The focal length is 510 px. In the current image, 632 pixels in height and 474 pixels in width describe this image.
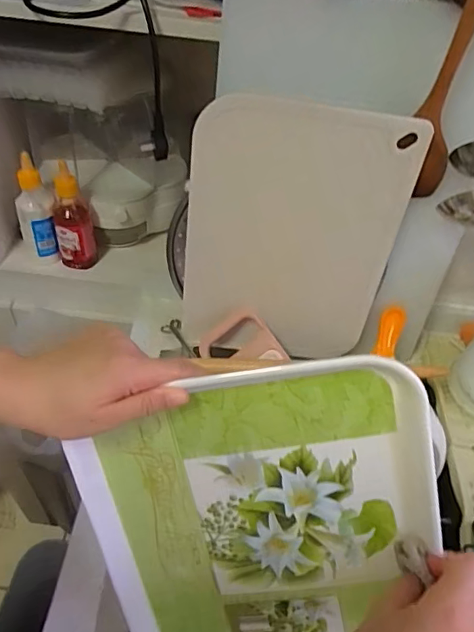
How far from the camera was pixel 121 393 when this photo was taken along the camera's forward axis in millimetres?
350

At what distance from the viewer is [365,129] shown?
56.0cm

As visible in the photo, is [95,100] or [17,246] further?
[17,246]

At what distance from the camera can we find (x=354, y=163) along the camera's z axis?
0.60m

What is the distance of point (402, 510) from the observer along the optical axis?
394 millimetres

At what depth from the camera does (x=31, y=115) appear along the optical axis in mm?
806

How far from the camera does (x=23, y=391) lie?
1.125 feet

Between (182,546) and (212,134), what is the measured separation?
432 millimetres

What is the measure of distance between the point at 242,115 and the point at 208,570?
45.5cm

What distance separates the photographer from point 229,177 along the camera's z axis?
0.64m

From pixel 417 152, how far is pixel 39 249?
0.56 meters

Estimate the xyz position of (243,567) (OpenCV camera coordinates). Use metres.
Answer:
(0.005, 0.210, 0.425)

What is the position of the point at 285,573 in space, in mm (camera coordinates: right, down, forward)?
(40, 214, 424)

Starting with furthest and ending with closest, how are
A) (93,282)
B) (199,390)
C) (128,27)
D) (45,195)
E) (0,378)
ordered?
(93,282)
(45,195)
(128,27)
(199,390)
(0,378)

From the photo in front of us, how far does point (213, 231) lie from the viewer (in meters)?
0.71

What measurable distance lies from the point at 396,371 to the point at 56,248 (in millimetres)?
628

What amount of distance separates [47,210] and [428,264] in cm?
55.0

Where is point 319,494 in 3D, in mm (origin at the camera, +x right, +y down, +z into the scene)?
(63, 138, 397)

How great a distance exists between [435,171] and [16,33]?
0.51 m

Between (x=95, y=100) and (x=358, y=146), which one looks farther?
(x=95, y=100)

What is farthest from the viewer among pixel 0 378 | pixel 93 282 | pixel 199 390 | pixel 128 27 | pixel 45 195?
pixel 93 282

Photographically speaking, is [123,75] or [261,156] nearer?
[261,156]

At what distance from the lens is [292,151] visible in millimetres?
600
